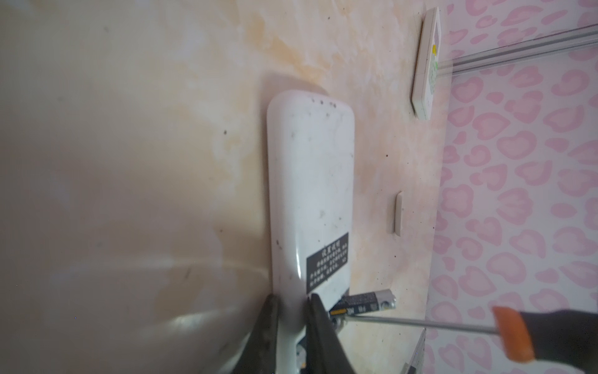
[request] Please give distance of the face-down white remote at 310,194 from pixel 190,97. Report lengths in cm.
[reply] 5.4 centimetres.
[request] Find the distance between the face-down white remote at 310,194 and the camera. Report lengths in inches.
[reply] 3.5 inches.
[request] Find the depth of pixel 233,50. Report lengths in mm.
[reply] 76 millimetres.
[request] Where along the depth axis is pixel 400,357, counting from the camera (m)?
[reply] 0.359 metres.
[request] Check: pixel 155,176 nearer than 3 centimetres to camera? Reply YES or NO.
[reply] NO.
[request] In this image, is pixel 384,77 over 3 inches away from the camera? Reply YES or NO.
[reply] YES.
